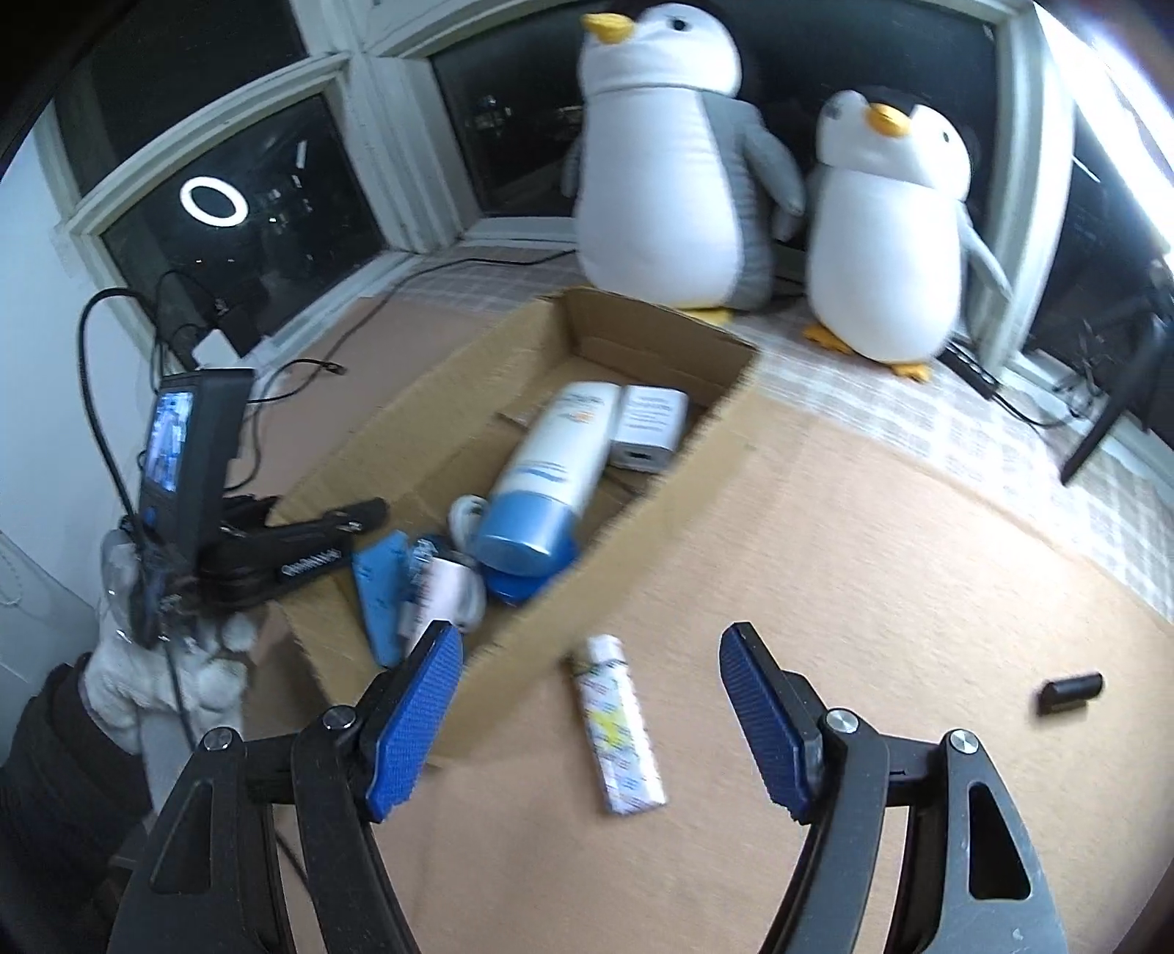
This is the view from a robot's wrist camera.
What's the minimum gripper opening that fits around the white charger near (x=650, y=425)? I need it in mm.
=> 36 mm.
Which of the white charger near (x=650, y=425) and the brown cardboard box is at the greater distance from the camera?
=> The brown cardboard box.
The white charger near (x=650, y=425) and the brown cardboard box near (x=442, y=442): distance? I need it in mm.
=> 142 mm.
